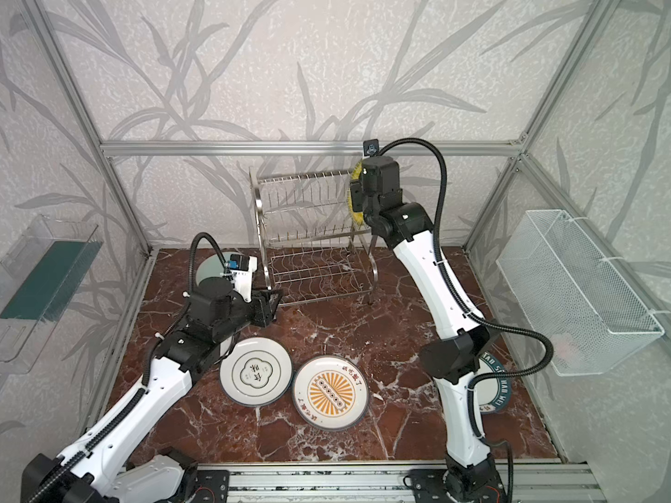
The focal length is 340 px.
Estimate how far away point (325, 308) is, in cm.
107.6
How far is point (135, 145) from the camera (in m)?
0.963
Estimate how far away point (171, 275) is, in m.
1.166
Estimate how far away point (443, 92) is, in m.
0.876
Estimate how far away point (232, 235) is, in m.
1.254
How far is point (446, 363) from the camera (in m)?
0.562
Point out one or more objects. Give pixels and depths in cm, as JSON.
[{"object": "white wire mesh basket", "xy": [568, 316], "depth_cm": 80.7}]
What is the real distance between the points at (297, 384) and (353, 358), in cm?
18.4
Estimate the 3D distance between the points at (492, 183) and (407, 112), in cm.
39.6
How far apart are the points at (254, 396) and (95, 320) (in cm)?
51.6
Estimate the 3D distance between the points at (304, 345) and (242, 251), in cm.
43.6
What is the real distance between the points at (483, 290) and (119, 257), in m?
1.238
